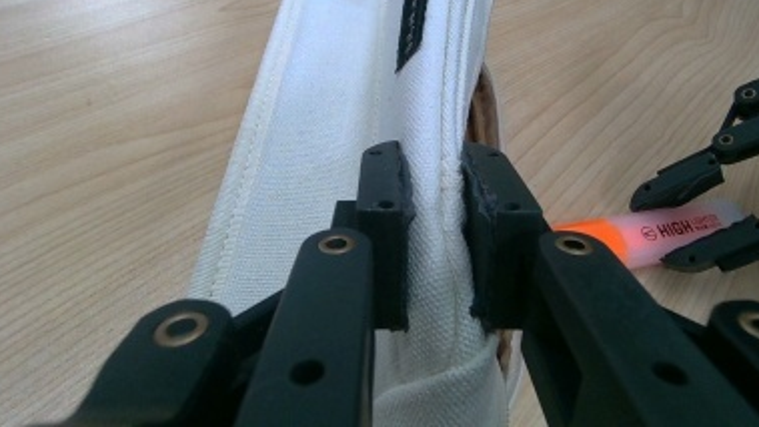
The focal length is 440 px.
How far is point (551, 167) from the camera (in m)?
0.22
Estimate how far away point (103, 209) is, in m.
0.16
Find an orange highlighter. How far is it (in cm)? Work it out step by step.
Position in the image: (645, 233)
Opposite edges: (647, 210), (655, 264)
Span in the image = √((655 - 647)² + (264 - 210)²) = 55 px
Actual span ≈ 2.5 cm
Depth = focal length · actual span / span in the image = 440 · 2.5 / 55 = 20.0 cm
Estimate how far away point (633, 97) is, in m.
0.27
